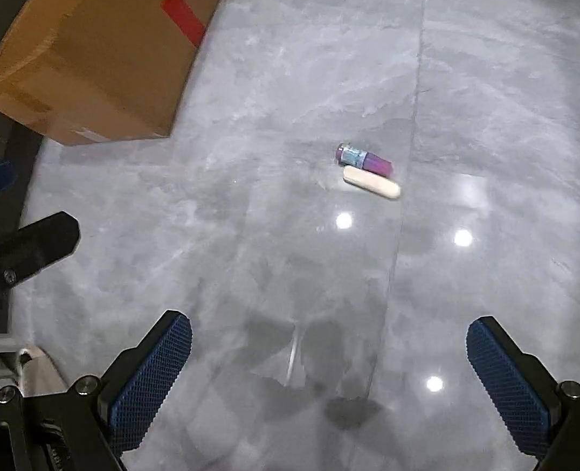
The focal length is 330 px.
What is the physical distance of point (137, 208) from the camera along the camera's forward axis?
1.043 feet

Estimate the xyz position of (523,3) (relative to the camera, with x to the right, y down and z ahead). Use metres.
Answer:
(0.333, -0.344, 0.305)

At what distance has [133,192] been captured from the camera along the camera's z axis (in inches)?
12.71

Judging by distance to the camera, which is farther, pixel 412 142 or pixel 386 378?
pixel 412 142

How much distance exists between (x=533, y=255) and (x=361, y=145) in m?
0.226

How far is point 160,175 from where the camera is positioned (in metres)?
0.326

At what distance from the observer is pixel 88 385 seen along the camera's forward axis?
71 millimetres

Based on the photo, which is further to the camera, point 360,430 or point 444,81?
point 444,81

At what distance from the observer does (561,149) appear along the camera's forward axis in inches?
11.02

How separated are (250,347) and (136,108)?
28.6cm

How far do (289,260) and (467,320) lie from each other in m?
0.181

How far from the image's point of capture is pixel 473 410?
257mm

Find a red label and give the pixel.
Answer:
(184, 15)

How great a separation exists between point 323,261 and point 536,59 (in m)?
0.380

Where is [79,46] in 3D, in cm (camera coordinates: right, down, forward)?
(-21.9, -18.5, 24.4)

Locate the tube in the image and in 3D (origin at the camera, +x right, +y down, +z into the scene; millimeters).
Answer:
[364,157], at (74, -79, 323)

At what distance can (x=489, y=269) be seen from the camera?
0.958 feet

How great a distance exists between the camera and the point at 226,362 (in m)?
0.280
